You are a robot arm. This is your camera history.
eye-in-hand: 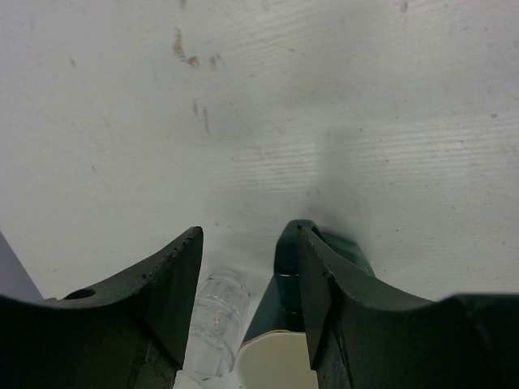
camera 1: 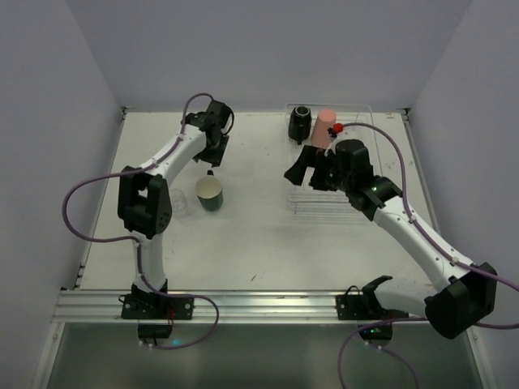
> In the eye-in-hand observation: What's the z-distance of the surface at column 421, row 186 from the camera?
approximately 0.215 m
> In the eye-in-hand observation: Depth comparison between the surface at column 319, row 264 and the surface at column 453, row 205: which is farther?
the surface at column 453, row 205
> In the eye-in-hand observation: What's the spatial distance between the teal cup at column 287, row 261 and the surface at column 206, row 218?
approximately 0.138 m
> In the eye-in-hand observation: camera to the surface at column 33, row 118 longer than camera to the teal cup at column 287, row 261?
yes
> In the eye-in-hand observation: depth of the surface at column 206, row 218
approximately 0.279 m
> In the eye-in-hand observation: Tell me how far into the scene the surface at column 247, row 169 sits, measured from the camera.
approximately 0.245 m
